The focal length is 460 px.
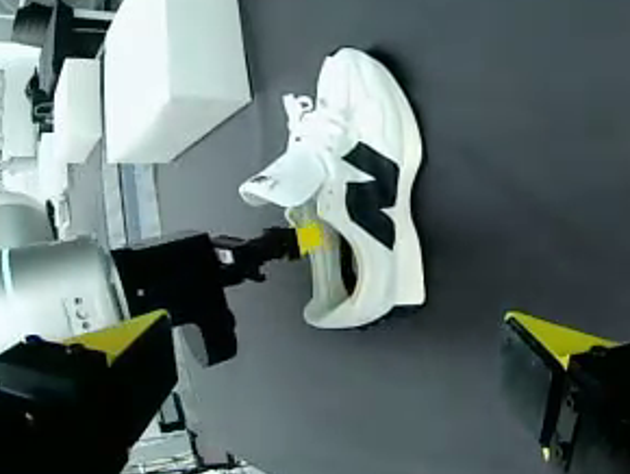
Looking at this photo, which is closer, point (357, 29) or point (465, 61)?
point (465, 61)

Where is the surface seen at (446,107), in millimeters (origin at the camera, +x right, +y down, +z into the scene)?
(128, -124, 418)

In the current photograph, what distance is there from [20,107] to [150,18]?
4.231 meters

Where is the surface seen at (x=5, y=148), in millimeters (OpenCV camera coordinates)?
(-2959, -688, 3564)

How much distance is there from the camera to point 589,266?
331 mm

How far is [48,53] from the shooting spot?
3.123 m

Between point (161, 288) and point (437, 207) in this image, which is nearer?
point (161, 288)

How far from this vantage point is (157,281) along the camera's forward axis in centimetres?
32.7

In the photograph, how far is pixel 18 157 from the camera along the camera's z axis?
3503mm

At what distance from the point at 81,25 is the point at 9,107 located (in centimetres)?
126.3

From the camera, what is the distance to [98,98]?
1528mm

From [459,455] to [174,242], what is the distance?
0.383 meters

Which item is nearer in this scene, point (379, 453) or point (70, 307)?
point (70, 307)

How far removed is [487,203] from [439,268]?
8.9cm

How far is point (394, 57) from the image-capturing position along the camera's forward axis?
0.458 meters

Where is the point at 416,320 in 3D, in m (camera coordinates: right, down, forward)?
(0.109, 0.094, 0.489)

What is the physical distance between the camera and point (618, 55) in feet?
0.918

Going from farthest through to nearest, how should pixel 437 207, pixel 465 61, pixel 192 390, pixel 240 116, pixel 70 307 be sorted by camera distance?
1. pixel 192 390
2. pixel 240 116
3. pixel 437 207
4. pixel 465 61
5. pixel 70 307

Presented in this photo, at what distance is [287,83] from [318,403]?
0.466 m

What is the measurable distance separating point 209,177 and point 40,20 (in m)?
4.219

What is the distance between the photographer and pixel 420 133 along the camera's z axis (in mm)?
447

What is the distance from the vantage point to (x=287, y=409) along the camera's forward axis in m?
0.720

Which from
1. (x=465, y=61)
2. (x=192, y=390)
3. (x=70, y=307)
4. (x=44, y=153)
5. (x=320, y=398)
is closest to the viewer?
(x=70, y=307)
